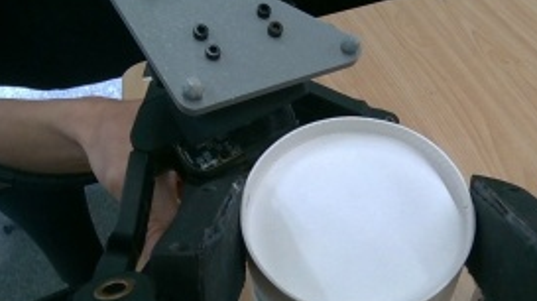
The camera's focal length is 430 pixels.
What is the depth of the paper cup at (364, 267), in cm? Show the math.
Actual size ≈ 4.1 cm
Edge pixels: (250, 267), (461, 267)
Size in the image = 461 - 250 = 211 px
Distance from the camera = focal length · actual size / size in the image = 430 · 4.1 / 211 = 8.4 cm
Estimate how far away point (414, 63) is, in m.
0.45
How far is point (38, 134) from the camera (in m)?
0.26
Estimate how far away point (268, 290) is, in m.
0.08
